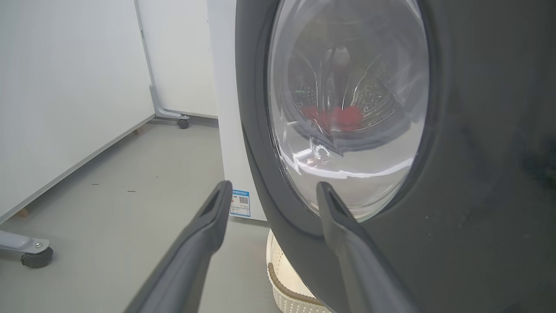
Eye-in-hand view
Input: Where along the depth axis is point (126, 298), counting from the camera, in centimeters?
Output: 40 centimeters.
